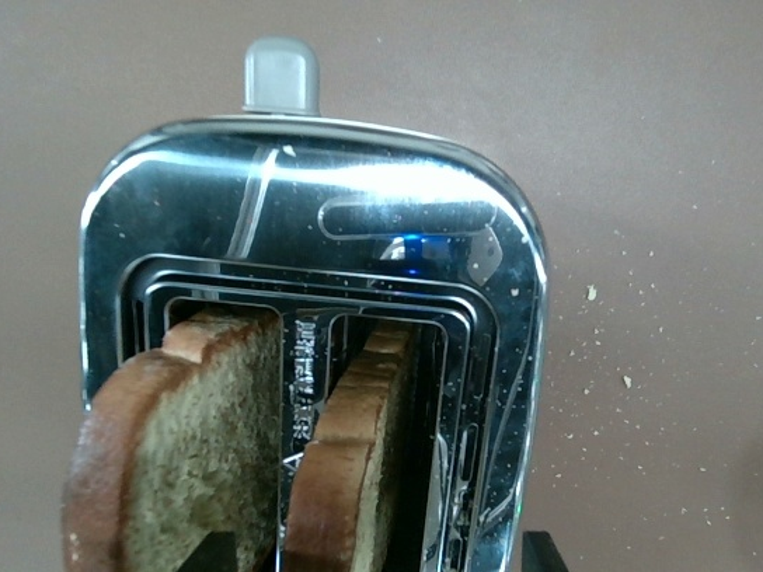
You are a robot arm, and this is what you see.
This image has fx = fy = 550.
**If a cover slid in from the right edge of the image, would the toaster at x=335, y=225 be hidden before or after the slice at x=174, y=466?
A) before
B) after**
A

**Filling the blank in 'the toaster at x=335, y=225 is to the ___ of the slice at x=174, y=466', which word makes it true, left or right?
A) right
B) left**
A

